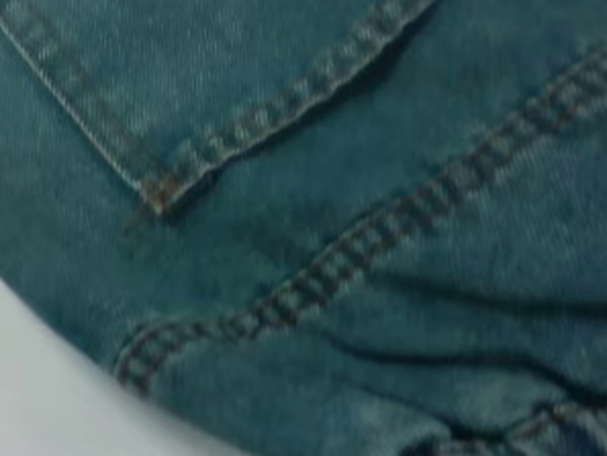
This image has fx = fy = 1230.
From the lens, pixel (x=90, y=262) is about 28 cm away.
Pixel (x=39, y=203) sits 29 cm from the camera.
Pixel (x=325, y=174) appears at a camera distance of 28 cm.
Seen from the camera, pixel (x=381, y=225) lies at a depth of 27 cm.
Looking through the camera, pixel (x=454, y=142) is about 28 cm away.
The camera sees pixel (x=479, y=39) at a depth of 29 cm.
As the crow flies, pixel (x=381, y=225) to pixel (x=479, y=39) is 5 cm.
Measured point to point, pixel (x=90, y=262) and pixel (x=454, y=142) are 9 cm apart.
